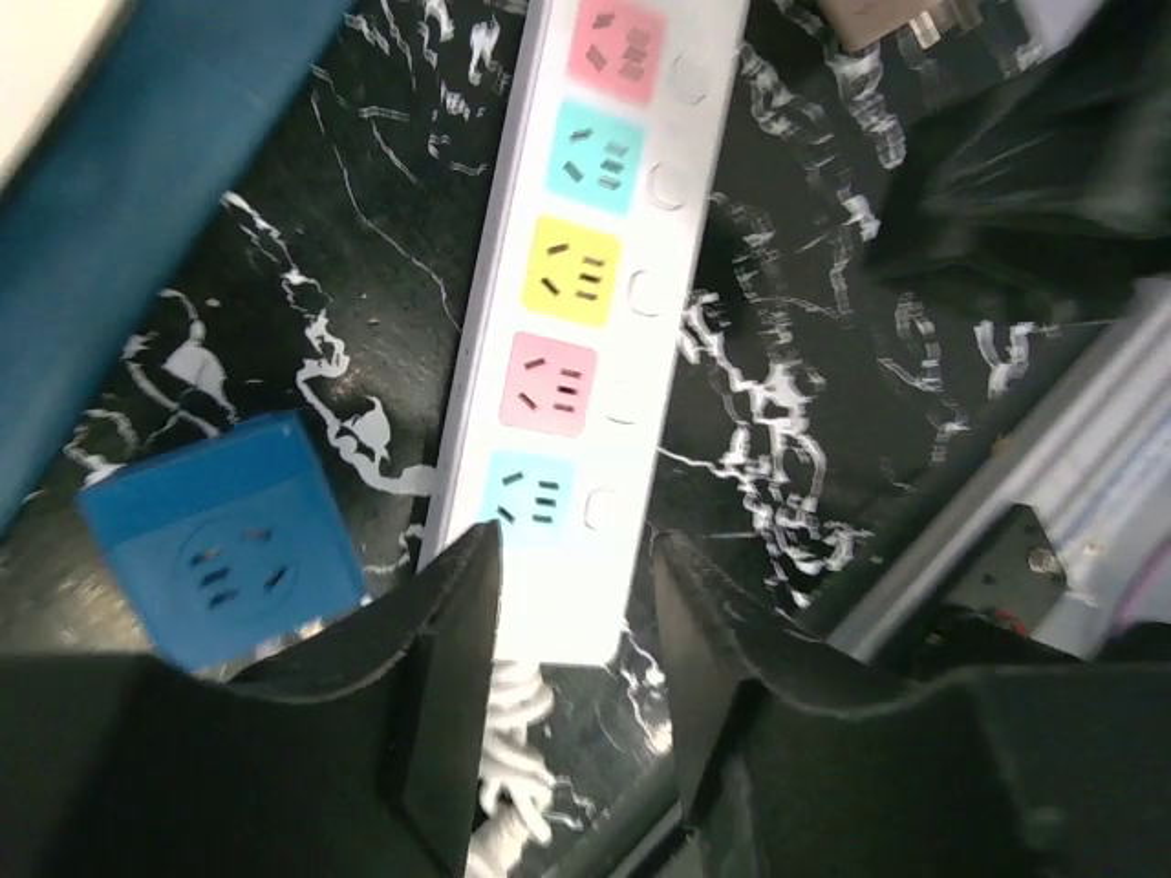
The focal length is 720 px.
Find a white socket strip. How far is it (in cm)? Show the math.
Position in the image: (624, 83)
Edges: (471, 299), (675, 341)
Apparent size = √((675 − 471)² + (341 − 299)²) = 208 px
Physical size ≈ 7.9 cm
Distance from the camera = focal length × physical size ÷ apparent size = 720 × 7.9 ÷ 208 = 27.3 cm
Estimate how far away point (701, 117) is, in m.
0.27
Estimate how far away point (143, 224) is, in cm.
22.7
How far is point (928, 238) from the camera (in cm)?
21.6
